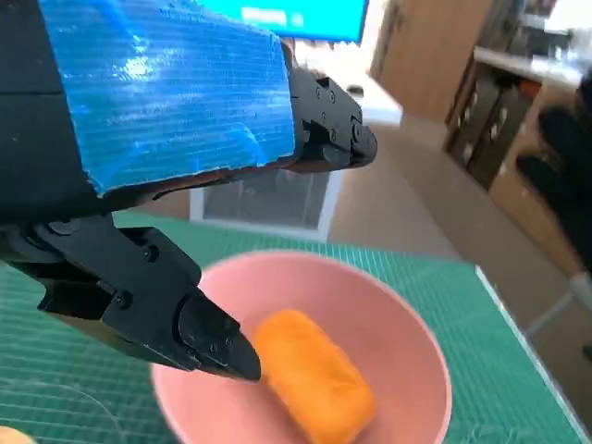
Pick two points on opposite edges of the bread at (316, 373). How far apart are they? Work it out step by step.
Real span ≈ 5.9 cm
Opposite edges: (282, 401), (343, 352)
Span in the image = √((343 - 282)² + (401 - 352)²) = 78 px
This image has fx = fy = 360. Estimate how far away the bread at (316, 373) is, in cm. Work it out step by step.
Distance = focal length × real span / span in the image = 360 × 5.9 / 78 = 27.2 cm
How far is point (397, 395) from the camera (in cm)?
27.1
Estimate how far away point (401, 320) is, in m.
0.289
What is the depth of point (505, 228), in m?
2.067
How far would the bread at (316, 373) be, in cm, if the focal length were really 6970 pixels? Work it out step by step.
Distance = focal length × real span / span in the image = 6970 × 5.9 / 78 = 527.2 cm
